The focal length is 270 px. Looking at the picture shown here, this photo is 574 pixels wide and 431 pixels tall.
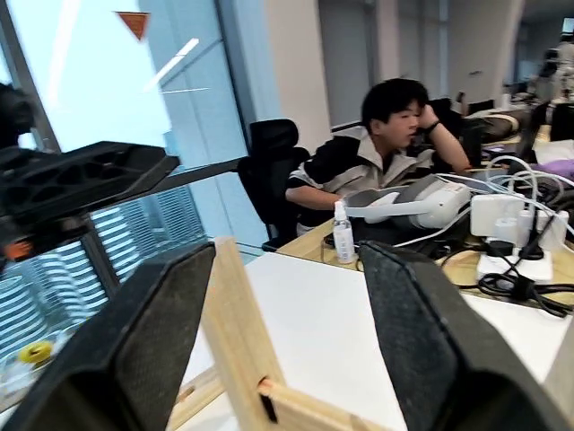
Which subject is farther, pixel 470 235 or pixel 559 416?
pixel 470 235

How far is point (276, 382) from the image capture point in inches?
7.36

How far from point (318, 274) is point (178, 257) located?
53.0 centimetres

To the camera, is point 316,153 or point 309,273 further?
point 316,153

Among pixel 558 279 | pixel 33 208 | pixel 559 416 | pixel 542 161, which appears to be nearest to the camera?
pixel 559 416

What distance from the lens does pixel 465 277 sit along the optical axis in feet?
1.546

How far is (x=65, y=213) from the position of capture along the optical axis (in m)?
0.133

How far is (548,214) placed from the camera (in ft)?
1.406

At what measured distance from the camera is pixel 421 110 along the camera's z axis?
1048 mm

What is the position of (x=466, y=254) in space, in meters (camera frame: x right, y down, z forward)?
(0.351, 0.044, 0.533)

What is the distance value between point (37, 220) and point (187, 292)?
108 mm

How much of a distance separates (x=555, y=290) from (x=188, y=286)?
50.4cm

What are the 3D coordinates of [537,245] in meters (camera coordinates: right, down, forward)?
(0.400, 0.022, 0.433)

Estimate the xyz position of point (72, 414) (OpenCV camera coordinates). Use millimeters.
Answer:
(-39, 33, 49)

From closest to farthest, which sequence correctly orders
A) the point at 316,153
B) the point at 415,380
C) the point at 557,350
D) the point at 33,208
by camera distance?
the point at 415,380
the point at 33,208
the point at 557,350
the point at 316,153

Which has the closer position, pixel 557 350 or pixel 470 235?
pixel 557 350

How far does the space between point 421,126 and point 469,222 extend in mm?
657

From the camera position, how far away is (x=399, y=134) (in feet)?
3.456

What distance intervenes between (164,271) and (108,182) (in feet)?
0.301

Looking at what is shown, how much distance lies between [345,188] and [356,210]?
40.8 cm

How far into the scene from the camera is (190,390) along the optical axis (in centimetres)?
34.6

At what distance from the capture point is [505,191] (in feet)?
1.643

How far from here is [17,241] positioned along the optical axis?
0.426 feet
